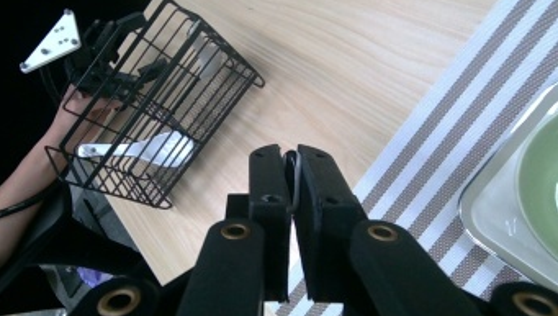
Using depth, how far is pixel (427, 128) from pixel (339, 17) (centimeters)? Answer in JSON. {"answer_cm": 16.9}
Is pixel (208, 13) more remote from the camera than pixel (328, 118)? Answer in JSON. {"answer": true}
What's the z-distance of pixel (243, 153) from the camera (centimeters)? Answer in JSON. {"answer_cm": 41.9}
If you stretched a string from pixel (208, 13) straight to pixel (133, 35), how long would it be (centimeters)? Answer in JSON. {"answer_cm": 17.1}
